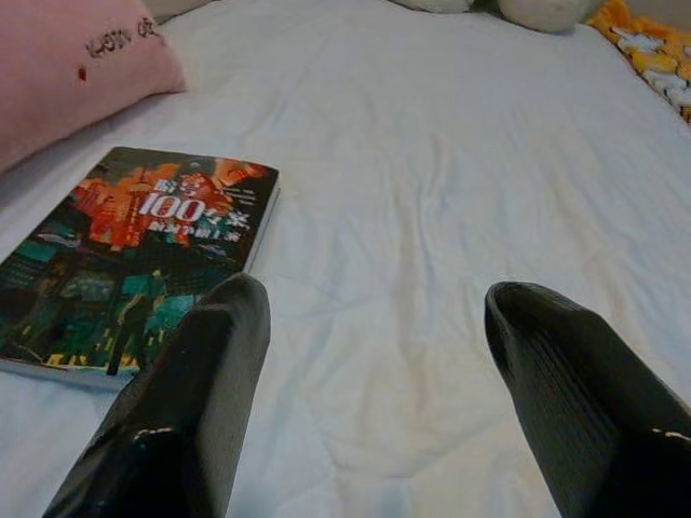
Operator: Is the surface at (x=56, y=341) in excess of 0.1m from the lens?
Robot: yes
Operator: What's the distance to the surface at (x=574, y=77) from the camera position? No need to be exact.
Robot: 0.77m
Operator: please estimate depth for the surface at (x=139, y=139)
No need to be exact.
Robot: 0.40m
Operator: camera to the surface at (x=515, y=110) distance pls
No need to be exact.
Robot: 0.60m
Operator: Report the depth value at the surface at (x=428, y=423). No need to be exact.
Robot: 0.24m
